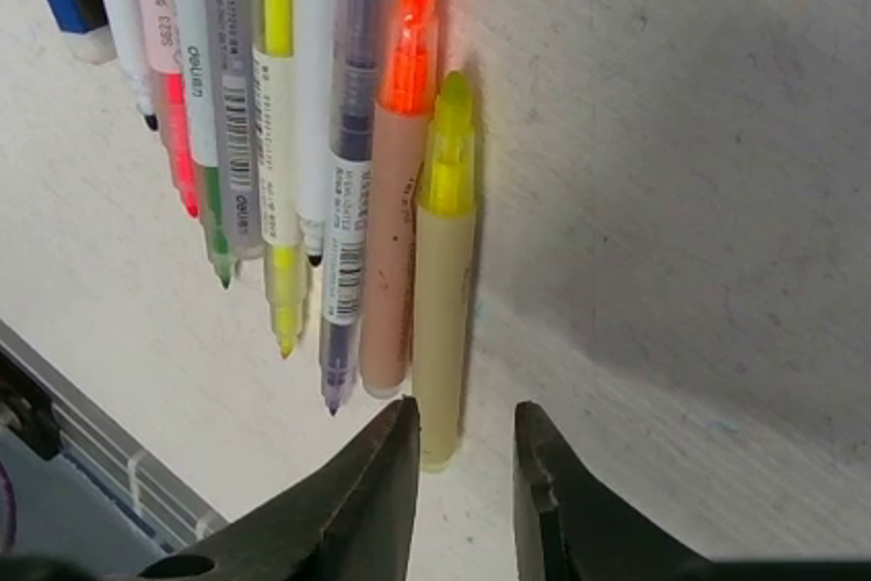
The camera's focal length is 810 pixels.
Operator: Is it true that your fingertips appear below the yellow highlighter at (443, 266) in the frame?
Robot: Yes
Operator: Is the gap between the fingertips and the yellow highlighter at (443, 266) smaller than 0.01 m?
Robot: No
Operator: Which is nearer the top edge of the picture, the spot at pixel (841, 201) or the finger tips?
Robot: The spot at pixel (841, 201)
